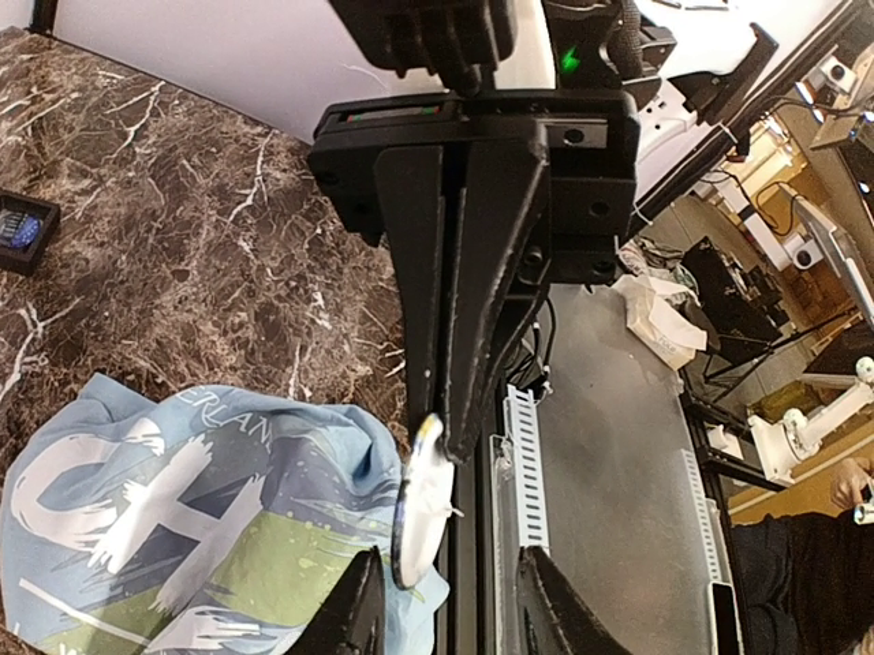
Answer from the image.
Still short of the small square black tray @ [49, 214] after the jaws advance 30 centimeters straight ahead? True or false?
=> False.
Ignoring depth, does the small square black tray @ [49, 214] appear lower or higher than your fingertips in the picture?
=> Higher.
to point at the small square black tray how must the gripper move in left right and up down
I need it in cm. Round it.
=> Left: 32 centimeters, up: 5 centimeters.
